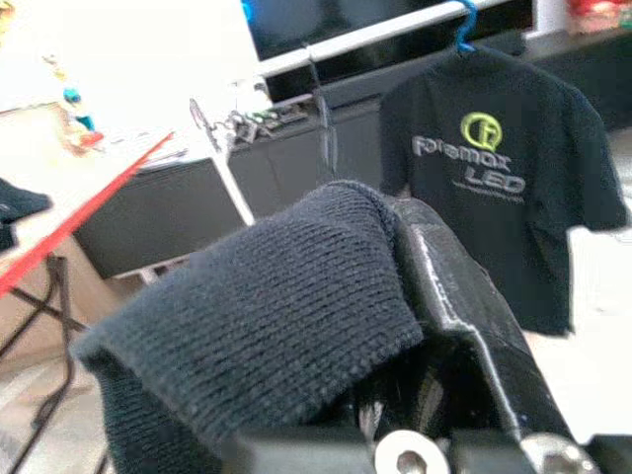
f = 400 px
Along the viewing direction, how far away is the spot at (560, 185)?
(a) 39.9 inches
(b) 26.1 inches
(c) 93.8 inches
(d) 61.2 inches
b
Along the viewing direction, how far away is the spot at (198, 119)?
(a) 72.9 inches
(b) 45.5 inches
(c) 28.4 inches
c
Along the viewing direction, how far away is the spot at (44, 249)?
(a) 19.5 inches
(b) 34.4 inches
a
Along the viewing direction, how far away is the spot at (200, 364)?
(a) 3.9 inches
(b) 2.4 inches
b
